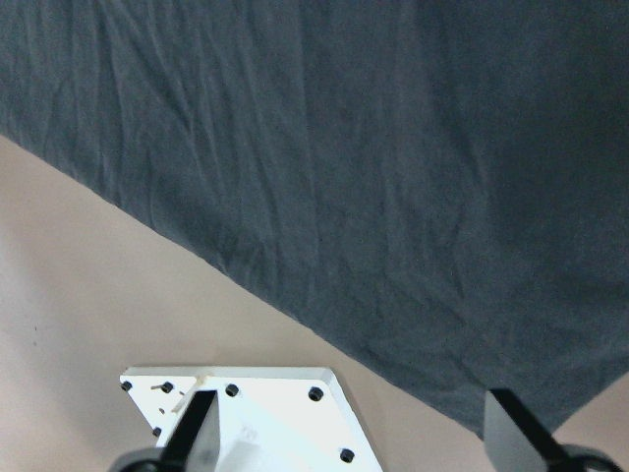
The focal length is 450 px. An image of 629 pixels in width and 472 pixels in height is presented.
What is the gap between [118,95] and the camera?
0.26 meters

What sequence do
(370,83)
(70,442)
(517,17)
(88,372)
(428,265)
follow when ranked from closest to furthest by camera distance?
(517,17) → (370,83) → (428,265) → (88,372) → (70,442)

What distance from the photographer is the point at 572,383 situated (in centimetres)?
21.9

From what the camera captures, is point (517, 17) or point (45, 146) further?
point (45, 146)

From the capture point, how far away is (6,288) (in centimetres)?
42.7

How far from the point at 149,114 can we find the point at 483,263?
7.65 inches

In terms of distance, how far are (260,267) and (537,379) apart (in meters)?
0.16

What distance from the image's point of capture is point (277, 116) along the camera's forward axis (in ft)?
0.73

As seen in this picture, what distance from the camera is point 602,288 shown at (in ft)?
0.63

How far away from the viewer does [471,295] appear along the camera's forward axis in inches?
8.71

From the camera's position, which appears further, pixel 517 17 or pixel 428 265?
pixel 428 265

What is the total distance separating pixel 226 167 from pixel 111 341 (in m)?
0.23

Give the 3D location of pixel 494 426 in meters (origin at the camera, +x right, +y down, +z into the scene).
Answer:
(0.052, 0.056, 0.132)

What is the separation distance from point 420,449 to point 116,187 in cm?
25.7

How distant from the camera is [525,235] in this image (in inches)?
7.79

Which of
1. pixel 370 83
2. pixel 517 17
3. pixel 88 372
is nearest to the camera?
pixel 517 17

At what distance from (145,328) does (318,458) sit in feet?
0.55

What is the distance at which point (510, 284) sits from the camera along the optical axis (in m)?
0.21

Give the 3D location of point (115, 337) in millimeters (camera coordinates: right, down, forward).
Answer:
(-171, 88, 388)

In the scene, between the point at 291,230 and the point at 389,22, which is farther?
the point at 291,230

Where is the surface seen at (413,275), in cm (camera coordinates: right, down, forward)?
(5.0, 2.1, 23.1)

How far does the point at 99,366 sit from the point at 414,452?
0.29 meters

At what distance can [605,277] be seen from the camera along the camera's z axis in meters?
0.19
